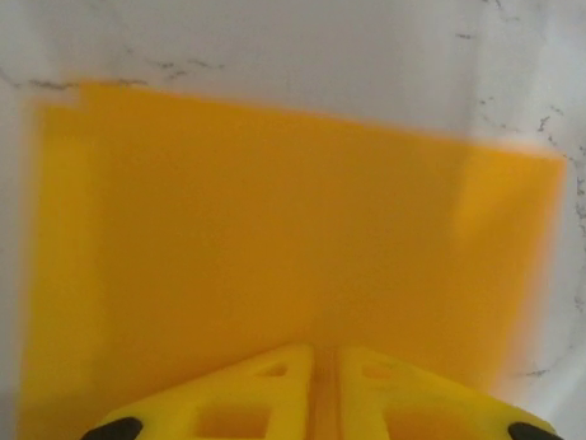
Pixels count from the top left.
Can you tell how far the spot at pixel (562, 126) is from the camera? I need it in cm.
The depth is 10.6 centimetres.

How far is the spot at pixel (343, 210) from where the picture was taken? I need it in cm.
It's about 8.6 centimetres away.

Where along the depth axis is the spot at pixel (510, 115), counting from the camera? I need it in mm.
97 millimetres.

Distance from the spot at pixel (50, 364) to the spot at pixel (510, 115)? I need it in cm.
I get 9.1 centimetres.

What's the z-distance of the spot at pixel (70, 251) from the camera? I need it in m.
Roughly 0.068 metres.

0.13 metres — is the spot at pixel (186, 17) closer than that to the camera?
yes

